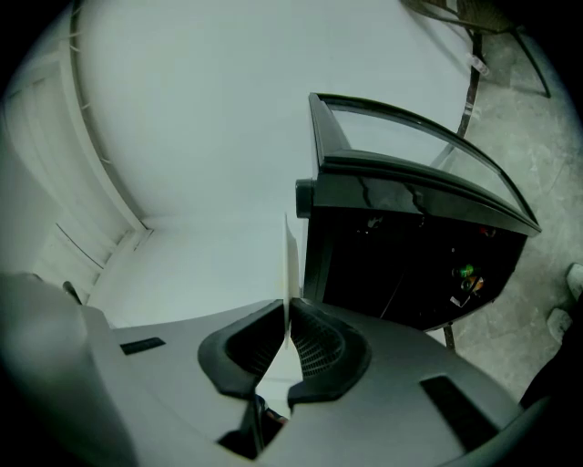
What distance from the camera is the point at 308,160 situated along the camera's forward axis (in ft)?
2.248

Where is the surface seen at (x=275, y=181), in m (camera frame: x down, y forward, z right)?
(-0.307, 0.783, -0.098)

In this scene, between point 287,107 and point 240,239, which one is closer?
point 287,107

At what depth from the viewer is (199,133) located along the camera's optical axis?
0.576 meters

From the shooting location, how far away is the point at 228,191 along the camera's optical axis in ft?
2.785

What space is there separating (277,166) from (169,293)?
1.108m

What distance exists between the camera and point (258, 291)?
2.478 feet

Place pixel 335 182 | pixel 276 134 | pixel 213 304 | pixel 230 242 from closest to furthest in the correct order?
pixel 335 182
pixel 276 134
pixel 213 304
pixel 230 242

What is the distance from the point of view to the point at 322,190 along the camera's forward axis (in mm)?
108

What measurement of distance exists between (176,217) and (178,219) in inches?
1.08

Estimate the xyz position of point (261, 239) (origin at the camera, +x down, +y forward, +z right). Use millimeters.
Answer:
(48, 1001, -223)

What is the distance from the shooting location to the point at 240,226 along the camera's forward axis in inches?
40.55

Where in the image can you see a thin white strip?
(285, 266)

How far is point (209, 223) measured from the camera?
1.040m

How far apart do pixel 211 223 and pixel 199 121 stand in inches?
29.30

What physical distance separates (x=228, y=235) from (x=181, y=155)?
0.661 meters

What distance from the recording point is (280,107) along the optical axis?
1.649 feet

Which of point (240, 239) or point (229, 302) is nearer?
point (229, 302)
